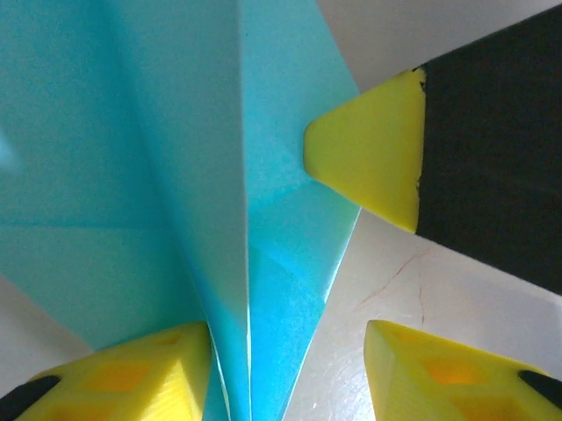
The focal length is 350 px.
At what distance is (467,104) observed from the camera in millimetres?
68

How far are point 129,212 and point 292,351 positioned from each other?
7.7 centimetres

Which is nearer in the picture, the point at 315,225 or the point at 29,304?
the point at 29,304

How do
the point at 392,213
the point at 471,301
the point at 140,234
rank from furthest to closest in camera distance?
the point at 471,301, the point at 140,234, the point at 392,213

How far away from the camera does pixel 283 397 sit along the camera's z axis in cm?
13.1

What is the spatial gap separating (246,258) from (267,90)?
0.176 ft

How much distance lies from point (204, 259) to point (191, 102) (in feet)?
0.153

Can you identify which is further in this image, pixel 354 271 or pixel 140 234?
pixel 354 271

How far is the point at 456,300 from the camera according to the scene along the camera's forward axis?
18.1 centimetres

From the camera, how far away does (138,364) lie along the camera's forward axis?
70mm

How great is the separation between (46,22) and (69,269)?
6.0cm

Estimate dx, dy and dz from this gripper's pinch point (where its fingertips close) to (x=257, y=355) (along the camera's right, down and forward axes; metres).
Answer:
(-0.010, 0.016, 0.026)

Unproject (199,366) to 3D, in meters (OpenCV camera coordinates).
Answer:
(-0.020, 0.038, 0.084)

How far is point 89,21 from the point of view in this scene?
83mm

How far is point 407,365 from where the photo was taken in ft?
0.216

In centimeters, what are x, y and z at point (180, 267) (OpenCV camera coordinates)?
(-3.0, 1.7, 10.4)

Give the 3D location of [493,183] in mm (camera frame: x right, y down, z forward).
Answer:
(42, -5, 69)

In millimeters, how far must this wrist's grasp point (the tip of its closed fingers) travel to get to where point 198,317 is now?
31

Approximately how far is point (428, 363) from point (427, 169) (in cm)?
4.0

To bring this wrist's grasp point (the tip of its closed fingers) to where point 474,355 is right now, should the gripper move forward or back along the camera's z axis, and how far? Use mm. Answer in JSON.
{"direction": "back", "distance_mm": 24}

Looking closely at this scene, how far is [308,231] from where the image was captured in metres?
0.124

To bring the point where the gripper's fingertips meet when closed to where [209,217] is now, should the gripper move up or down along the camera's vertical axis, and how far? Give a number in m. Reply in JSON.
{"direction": "up", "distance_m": 0.033}

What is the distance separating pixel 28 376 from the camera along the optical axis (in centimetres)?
9.1

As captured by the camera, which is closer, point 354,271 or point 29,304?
point 29,304

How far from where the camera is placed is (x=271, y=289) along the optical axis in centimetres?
12.0

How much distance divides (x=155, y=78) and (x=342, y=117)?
0.051 metres

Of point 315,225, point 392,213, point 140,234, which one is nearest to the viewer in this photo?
point 392,213
